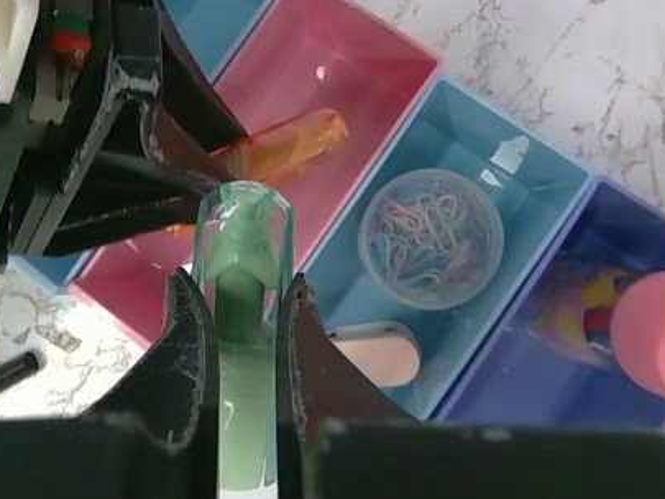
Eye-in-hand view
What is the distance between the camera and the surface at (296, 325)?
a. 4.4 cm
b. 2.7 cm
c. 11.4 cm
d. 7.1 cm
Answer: c.
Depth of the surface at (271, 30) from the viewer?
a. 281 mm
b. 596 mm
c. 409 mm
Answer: a.
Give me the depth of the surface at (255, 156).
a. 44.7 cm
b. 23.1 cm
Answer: b.
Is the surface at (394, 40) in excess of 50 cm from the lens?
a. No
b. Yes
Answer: a.
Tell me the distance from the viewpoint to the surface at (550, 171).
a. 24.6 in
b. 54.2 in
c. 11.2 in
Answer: c.
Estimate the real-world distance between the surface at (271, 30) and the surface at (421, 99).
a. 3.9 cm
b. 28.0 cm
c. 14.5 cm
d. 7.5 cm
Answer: d.
